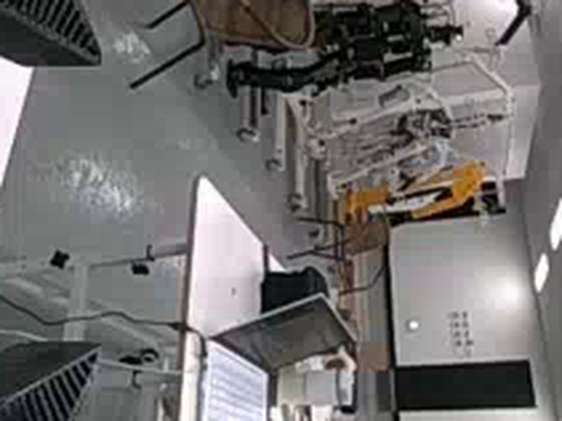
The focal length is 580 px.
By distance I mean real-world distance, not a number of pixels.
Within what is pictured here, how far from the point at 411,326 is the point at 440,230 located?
1.384 metres

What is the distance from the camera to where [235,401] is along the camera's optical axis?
3.872 ft

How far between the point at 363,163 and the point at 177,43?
2.853m

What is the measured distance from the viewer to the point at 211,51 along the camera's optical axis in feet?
10.287

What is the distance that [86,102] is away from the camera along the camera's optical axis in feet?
6.896

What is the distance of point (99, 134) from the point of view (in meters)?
2.154

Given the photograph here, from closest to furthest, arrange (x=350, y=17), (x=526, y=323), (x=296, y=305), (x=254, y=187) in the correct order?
(x=296, y=305), (x=350, y=17), (x=254, y=187), (x=526, y=323)

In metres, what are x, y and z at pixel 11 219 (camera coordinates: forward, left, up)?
(1.681, 0.770, -0.026)

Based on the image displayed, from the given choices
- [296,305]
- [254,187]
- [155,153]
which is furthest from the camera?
[254,187]

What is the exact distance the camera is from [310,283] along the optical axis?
56.14 inches

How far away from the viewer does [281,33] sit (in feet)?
7.055

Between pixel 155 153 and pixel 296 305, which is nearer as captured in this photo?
pixel 296 305

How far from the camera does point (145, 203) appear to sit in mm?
2426

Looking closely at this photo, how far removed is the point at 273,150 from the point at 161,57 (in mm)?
1564

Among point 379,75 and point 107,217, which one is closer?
point 107,217

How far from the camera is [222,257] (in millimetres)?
1241

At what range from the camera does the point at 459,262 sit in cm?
779.8

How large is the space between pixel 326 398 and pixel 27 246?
976 millimetres

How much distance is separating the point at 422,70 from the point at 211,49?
48.58 inches

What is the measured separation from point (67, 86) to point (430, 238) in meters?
6.588

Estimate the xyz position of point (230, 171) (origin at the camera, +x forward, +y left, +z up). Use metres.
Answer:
(3.401, 0.294, 0.228)

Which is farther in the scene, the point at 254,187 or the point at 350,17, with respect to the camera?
the point at 254,187

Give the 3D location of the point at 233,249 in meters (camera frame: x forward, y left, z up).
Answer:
(1.307, 0.107, -0.086)
